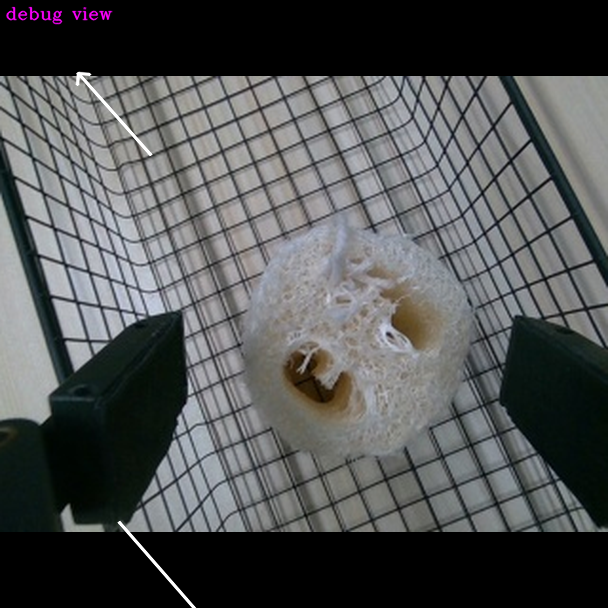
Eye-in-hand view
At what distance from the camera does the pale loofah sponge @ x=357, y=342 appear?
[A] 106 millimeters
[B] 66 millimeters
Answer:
A
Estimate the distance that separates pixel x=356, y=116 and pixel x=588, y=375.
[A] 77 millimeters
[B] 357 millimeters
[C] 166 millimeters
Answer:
C
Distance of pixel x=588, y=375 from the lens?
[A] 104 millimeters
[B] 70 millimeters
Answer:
B
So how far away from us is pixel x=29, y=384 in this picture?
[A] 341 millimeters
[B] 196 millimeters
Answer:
B
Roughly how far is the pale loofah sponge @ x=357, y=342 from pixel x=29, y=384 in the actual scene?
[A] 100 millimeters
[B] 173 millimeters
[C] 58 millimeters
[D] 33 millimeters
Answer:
B
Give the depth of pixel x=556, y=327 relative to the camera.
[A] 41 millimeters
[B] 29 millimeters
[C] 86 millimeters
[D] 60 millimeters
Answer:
C
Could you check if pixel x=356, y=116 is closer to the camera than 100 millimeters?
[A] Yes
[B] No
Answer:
B
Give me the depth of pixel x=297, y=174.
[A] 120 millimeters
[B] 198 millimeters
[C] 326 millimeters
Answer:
B
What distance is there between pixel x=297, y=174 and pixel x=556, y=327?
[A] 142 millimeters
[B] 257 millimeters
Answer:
A
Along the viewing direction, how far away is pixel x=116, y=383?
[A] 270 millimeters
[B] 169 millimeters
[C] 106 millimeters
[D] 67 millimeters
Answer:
D
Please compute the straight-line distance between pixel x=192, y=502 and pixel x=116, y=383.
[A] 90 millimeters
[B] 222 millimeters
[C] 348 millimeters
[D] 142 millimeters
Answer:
D
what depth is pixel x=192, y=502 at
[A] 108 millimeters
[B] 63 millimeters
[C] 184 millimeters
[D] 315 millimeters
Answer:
C
